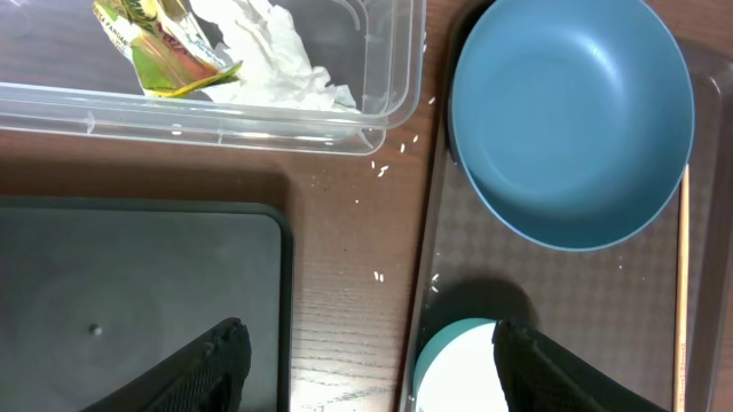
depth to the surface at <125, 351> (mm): 258
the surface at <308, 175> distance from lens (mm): 282
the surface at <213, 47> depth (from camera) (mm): 245
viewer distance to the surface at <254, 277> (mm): 274
